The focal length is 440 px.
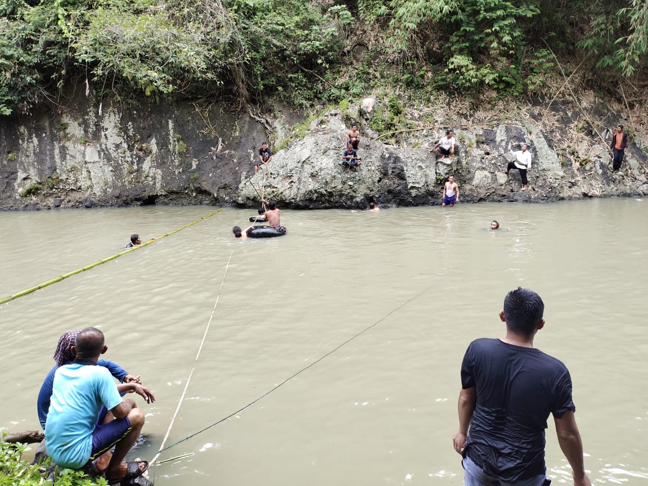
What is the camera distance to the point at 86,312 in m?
6.23

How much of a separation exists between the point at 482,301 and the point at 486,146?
11.5 m

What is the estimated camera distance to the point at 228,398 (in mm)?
4105

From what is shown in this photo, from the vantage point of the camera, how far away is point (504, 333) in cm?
517

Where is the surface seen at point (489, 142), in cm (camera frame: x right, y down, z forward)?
(602, -368, 1619)

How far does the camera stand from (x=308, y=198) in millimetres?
14906

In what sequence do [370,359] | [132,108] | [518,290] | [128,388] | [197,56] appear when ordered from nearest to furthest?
[518,290]
[128,388]
[370,359]
[197,56]
[132,108]

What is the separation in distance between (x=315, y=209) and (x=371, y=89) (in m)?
6.15

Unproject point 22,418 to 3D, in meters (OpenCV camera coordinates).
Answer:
(-2.64, 1.54, 3.88)

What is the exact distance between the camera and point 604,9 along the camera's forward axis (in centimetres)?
1633

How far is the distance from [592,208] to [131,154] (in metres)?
16.5

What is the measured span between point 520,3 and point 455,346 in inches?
664

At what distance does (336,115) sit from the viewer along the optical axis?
52.5 ft

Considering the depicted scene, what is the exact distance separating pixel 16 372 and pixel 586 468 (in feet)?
17.4

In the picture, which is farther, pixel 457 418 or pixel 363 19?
pixel 363 19

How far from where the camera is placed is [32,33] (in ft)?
51.7

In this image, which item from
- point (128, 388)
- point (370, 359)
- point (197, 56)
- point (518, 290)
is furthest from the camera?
point (197, 56)

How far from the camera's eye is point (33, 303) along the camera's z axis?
6727 mm

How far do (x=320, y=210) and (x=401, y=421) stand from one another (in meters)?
11.6

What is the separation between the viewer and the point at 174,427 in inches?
147

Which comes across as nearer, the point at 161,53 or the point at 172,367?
the point at 172,367

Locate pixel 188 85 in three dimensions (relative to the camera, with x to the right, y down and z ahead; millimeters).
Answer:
(-5299, -6158, 17391)

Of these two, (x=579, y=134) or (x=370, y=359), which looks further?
(x=579, y=134)
